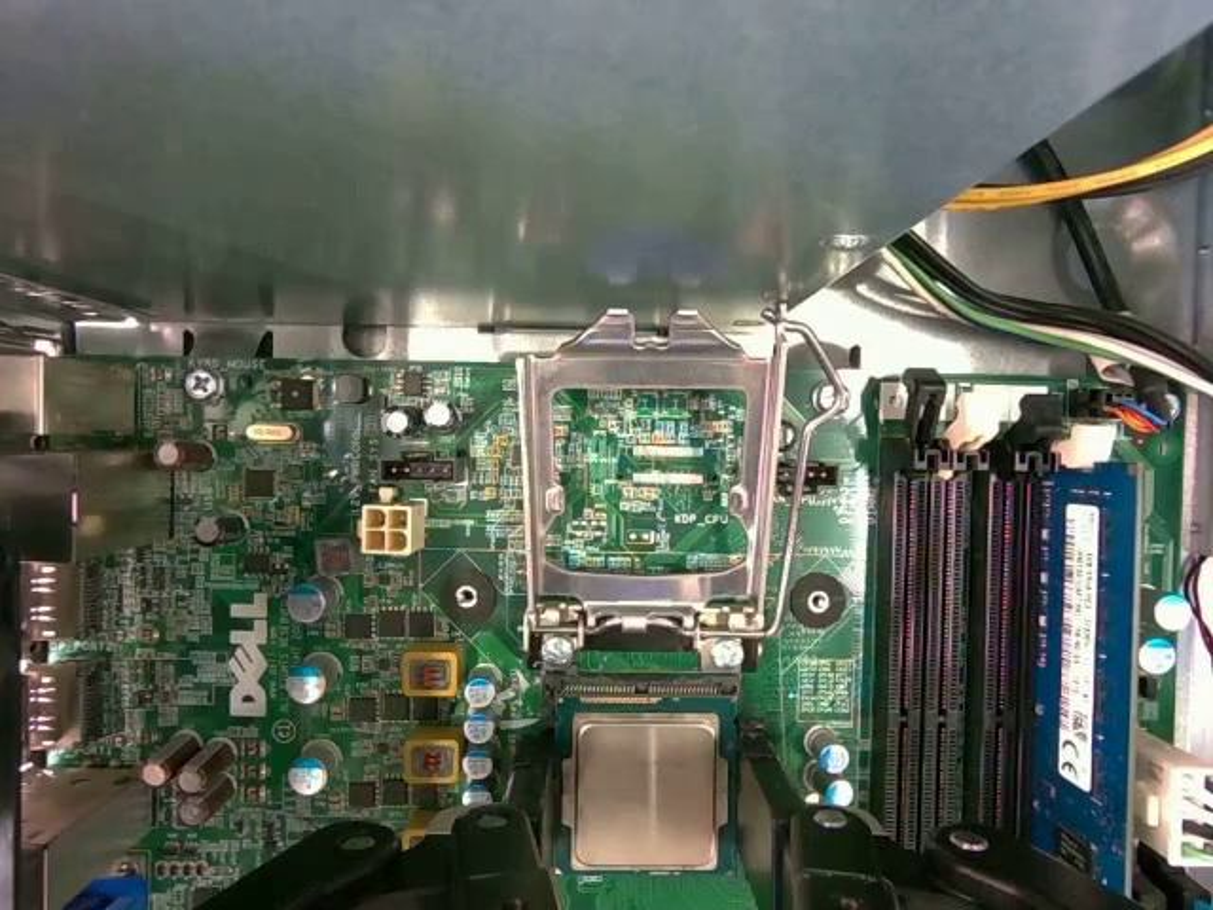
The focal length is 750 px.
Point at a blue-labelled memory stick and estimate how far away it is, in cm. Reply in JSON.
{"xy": [1083, 645], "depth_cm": 14.1}
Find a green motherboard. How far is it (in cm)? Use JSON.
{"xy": [287, 567], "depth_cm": 15.8}
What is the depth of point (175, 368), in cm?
15.7
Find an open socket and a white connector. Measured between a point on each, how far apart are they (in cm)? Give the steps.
Open socket: pixel (645, 689), depth ≈ 15.3 cm
White connector: pixel (387, 529), depth ≈ 14.7 cm
Gap in the image plane ≈ 6.1 cm
Depth gap = 15.3 − 14.7 = 0.6 cm
Straight-line distance = √(gap in the image plane² + depth gap²) = √(6.1² + 0.6²) = 6.1 cm
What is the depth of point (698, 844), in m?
0.15
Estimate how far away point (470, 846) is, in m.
0.10
